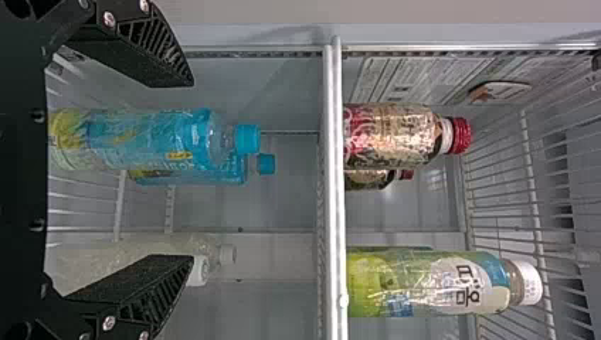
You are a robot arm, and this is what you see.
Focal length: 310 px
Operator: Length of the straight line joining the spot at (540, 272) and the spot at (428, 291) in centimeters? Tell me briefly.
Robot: 25.1 centimetres or so.
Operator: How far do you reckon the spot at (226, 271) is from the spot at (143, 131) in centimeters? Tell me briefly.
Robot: Estimated: 36.3 centimetres.
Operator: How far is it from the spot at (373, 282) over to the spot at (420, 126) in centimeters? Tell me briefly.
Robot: Roughly 14.3 centimetres.
